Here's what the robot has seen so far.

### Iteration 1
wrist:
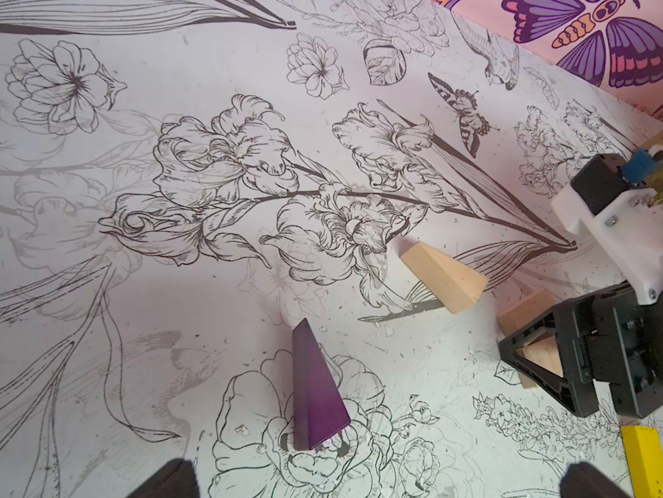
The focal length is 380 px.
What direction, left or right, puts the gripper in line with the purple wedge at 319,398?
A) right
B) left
B)

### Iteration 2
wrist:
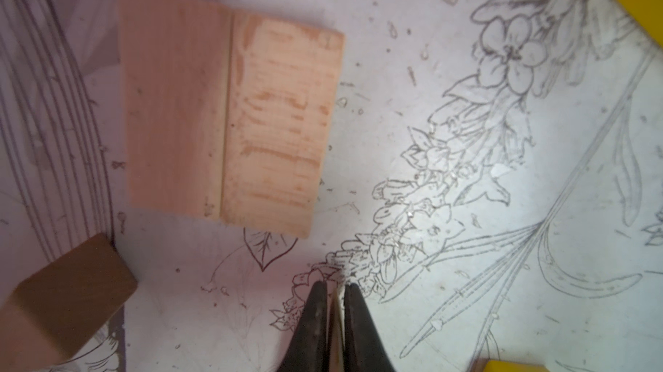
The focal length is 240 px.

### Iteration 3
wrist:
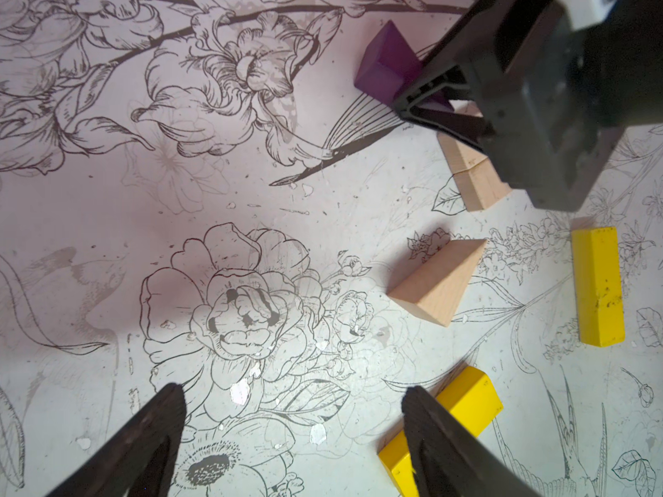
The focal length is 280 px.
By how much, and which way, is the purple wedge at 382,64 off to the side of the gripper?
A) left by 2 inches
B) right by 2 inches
B)
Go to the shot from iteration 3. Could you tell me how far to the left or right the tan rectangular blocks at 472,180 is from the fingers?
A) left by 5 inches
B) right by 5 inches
B)
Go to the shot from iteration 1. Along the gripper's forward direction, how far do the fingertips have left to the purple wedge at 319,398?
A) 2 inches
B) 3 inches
B)
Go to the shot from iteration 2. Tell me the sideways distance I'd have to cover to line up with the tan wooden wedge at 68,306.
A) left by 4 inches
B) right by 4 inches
A)
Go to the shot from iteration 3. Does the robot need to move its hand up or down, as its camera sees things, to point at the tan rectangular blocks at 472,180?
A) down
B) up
B)
